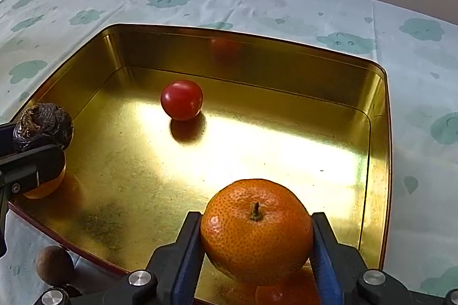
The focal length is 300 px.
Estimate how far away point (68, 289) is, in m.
0.128
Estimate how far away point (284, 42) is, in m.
0.210
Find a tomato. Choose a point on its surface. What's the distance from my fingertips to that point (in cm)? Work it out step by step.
Where the fingertips would meet: at (258, 227), depth ≈ 12.9 cm
Tomato: at (182, 96), depth ≈ 20.9 cm
Forward = object depth - fingertip depth = 20.9 - 12.9 = 8.0 cm
Right of the fingertips ≈ -5.3 cm
Down from the fingertips ≈ -7.0 cm
Total distance = √(forward² + right² + down²) = √(8.0² + (-5.3)² + (-7.0)²) = 11.9 cm
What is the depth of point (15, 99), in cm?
24.9
